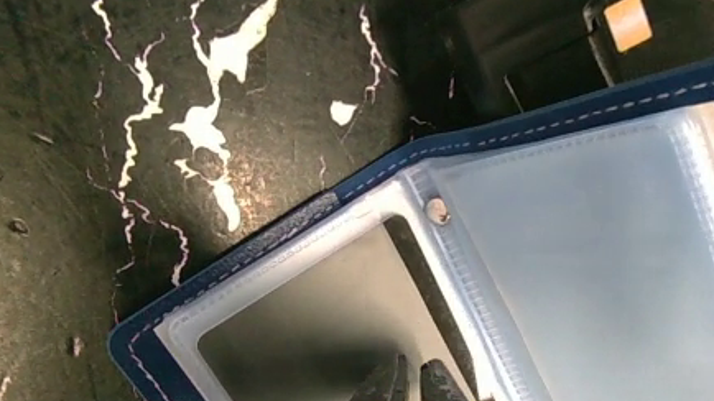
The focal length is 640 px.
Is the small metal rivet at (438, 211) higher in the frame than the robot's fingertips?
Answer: Yes
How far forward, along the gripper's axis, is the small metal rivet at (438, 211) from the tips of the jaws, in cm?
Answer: 3.1 centimetres
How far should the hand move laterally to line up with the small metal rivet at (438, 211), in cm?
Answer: Right 0.6 centimetres
